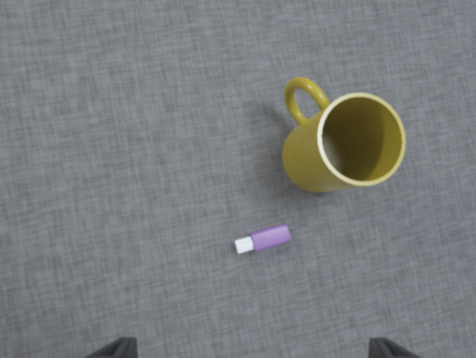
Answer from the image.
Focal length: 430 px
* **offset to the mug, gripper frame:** Right 3.7 inches, then up 0.1 inches, then forward 12.9 inches.
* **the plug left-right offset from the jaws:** Right 0.4 inches.
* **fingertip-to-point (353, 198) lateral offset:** Right 4.0 inches.
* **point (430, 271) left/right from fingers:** Right 7.2 inches.
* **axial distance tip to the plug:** 10.9 inches.
